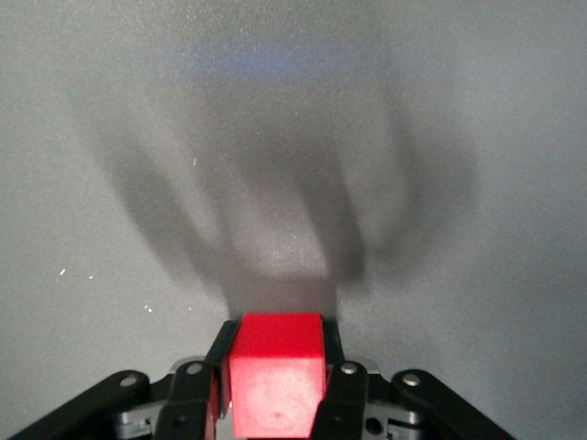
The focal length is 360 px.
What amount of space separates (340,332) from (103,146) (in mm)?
123

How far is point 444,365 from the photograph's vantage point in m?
0.163

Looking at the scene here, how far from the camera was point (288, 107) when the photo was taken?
0.126 metres

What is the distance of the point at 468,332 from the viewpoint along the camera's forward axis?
15.7 cm

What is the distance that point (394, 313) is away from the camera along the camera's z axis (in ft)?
0.506

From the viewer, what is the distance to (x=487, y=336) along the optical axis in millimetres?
157

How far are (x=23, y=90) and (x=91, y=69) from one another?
0.088 ft

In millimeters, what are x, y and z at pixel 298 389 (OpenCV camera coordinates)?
(1, 58, 121)

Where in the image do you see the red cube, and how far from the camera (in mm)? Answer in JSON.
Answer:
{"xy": [277, 374], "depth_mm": 121}

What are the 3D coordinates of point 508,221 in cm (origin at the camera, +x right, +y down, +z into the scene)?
(8.4, 0.0, 13.9)

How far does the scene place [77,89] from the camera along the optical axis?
0.411ft

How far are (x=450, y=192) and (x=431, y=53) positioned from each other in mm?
51

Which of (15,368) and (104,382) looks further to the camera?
(15,368)

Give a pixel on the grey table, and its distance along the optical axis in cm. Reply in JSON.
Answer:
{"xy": [495, 137], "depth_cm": 12.8}

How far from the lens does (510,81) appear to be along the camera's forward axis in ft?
0.399

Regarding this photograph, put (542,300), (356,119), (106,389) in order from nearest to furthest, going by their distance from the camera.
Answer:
(106,389) → (356,119) → (542,300)

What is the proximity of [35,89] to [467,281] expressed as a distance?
0.597 ft

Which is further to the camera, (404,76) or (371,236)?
(371,236)

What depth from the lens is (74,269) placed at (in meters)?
0.150
